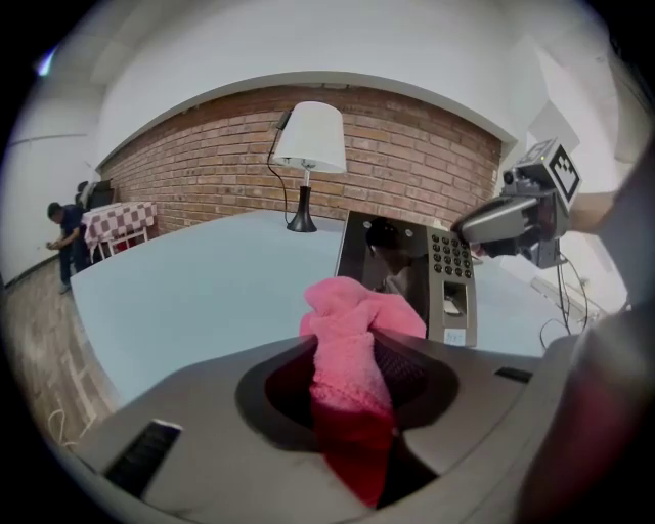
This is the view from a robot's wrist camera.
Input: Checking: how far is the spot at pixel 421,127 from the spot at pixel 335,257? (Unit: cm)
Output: 78.4 cm
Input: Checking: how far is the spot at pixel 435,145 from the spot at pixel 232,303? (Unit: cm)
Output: 94.7 cm
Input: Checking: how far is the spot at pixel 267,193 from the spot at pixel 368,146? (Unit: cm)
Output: 55.6 cm
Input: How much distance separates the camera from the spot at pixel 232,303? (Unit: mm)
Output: 153 mm
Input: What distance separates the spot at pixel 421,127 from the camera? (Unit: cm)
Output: 54.5 cm
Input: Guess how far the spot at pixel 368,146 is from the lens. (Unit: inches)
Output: 24.3 in
